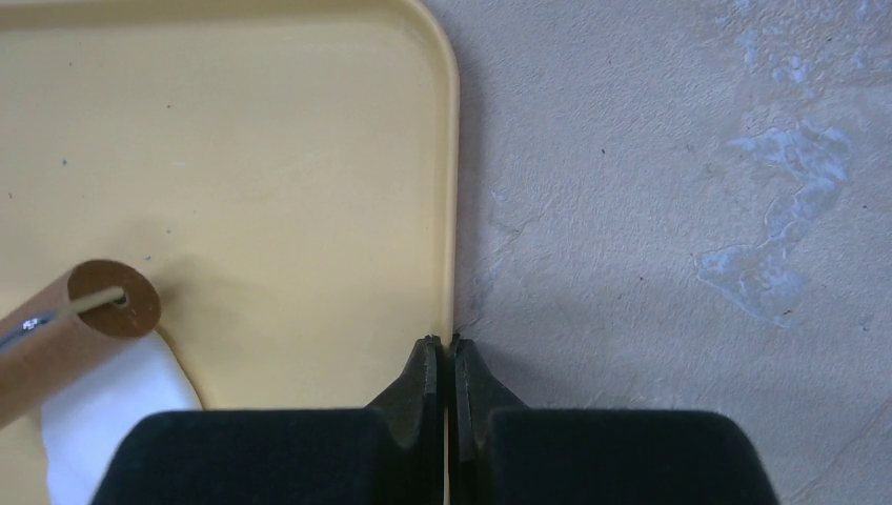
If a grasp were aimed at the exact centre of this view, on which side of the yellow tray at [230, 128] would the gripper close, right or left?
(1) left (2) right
2
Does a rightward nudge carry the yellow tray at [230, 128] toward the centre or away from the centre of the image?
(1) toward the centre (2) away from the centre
1
